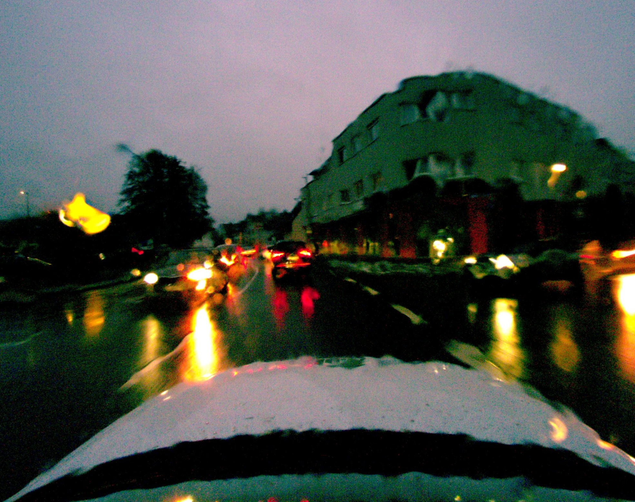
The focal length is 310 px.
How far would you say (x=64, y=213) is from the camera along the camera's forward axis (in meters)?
28.8

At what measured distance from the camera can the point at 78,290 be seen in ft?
45.9

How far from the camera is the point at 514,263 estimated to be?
338 inches

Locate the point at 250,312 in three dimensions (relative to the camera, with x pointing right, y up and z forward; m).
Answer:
(-1.47, -1.33, 7.12)

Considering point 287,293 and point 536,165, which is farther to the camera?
point 536,165

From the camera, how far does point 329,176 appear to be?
30.3 meters

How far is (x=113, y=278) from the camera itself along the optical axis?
57.3 ft

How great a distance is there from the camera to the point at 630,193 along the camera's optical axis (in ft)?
89.8

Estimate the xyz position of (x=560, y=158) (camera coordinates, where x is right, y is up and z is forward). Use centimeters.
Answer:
(1773, 665, 2153)

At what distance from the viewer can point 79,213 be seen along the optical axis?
1336 inches

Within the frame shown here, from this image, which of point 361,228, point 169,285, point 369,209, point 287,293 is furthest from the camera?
point 361,228

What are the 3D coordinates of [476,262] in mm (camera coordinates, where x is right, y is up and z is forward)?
(4900, -344, 9316)

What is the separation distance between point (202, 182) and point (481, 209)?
1927 inches

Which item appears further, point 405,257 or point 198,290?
point 405,257

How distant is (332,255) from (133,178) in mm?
31851

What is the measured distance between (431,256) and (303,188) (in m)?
25.2

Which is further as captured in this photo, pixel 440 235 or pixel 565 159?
pixel 565 159

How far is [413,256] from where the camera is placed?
18315mm

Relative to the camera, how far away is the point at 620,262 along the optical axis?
15167 millimetres

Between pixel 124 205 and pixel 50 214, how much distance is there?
17018 mm

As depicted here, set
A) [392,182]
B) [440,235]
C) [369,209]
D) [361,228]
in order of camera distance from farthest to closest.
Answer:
1. [361,228]
2. [369,209]
3. [392,182]
4. [440,235]

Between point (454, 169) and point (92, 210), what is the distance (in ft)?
118

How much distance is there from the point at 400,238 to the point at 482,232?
4.57 metres
